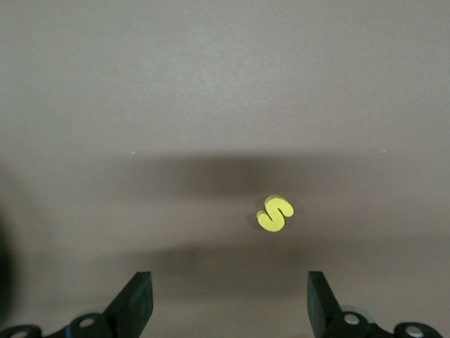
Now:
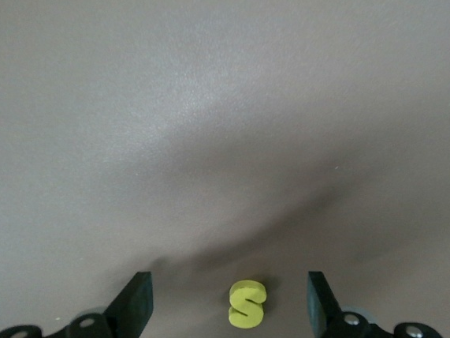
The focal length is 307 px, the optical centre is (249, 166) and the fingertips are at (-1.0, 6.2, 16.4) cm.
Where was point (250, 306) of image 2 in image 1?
[278, 214]
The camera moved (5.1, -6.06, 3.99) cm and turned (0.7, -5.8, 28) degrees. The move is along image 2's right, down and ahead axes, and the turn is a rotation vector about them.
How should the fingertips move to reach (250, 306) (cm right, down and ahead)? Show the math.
Match in image 1: (278, 214)
Lens distortion: small
Without the rotation = (278, 214) rotated by (-0.7, 5.8, -28) degrees = (329, 191)
Parallax in y = 191 - 306 = -115 px
Pixels from centre = 191 - 166 = 25 px
Depth = (focal length * move down - pixels from centre * move ahead) / parallax = (307 * (-6.06) - 25 * 3.99) / (-115) = (-1860.42 - 99.75) / (-115) = -1960.17 / (-115) = 17.0 cm
Right of the camera = (x - centre x) * depth / focal length = (250 - 249) * 17.0 / 307 = 0.1 cm
Down from the camera = (y - centre y) * depth / focal length = (306 - 166) * 17.0 / 307 = 7.8 cm
From the fingertips = (right, down, depth) - fingertips = (0.1, 7.8, 17.0) - (-1.0, 6.2, 16.4) = (1.1, 1.6, 0.6) cm
Is that point where the fingertips would close? maybe
